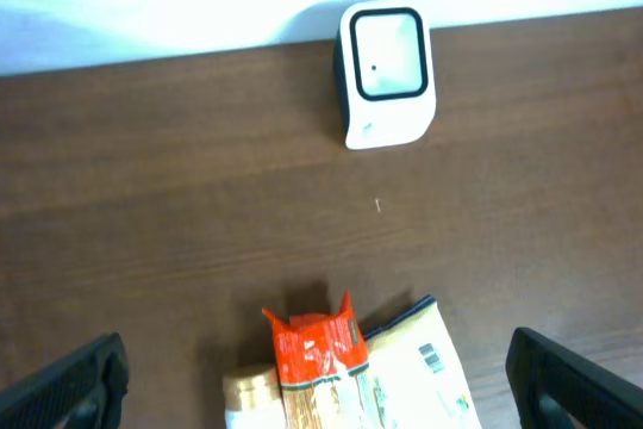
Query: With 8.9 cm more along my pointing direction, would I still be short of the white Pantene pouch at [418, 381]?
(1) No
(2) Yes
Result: 2
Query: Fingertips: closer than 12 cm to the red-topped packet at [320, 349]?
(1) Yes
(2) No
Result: 2
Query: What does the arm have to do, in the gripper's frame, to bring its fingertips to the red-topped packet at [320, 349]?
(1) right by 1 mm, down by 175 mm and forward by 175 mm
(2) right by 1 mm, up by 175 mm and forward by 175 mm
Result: 1
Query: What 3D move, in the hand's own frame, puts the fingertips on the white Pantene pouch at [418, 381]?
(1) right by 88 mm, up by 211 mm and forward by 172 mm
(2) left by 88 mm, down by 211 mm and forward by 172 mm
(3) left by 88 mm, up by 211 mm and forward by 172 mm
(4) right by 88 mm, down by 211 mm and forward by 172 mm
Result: 4
